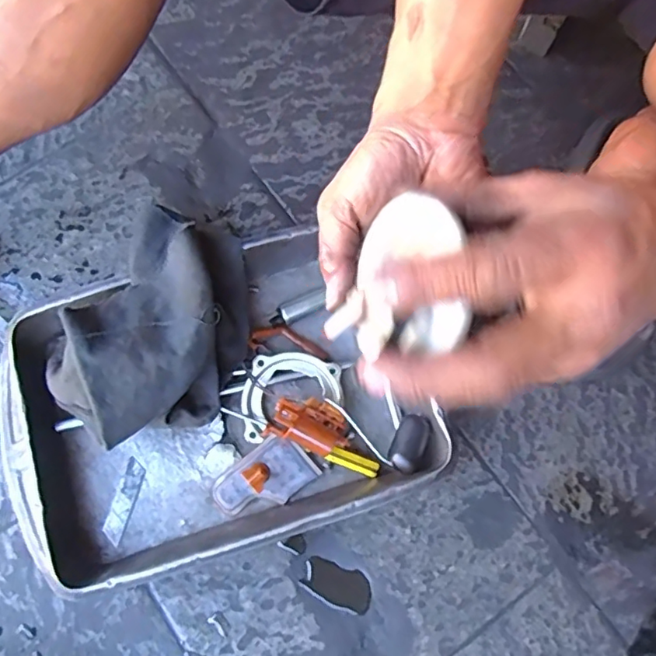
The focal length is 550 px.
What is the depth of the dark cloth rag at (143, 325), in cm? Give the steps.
Edge pixels: (148, 204), (146, 426)
Real size ~ 19.0 cm
Apparent size = sqrt((148 - 146)**2 + (426 - 204)**2) = 222 px
Depth = focal length * real size / apparent size = 550 * 19.0 / 222 = 47.1 cm
